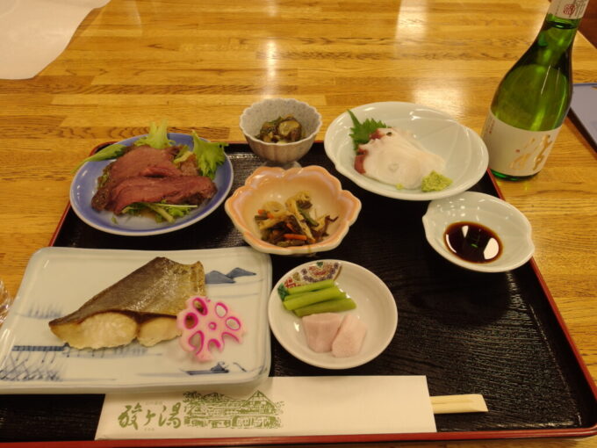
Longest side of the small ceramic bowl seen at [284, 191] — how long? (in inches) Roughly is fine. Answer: 4 inches
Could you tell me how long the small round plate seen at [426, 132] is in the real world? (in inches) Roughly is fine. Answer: 5 inches
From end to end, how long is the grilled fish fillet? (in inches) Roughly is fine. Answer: 4 inches
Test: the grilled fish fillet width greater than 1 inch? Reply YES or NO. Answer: YES
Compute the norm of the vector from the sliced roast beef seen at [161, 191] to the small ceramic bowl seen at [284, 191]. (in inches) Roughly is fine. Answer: 4 inches
